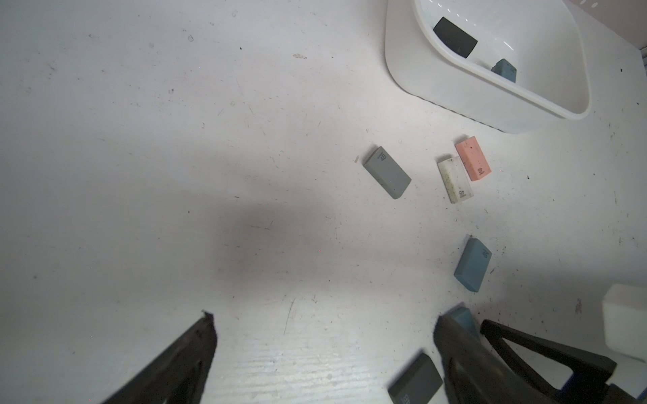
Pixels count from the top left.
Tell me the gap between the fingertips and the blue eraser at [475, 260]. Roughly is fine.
approx. 0.20m
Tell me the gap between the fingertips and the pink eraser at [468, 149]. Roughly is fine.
approx. 0.25m
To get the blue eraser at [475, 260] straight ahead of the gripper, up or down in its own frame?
down
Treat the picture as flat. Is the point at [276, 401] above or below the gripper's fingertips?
below
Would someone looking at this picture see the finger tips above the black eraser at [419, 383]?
yes
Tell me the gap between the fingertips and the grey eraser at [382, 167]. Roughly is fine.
approx. 0.15m
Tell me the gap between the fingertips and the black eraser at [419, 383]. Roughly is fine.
approx. 0.15m
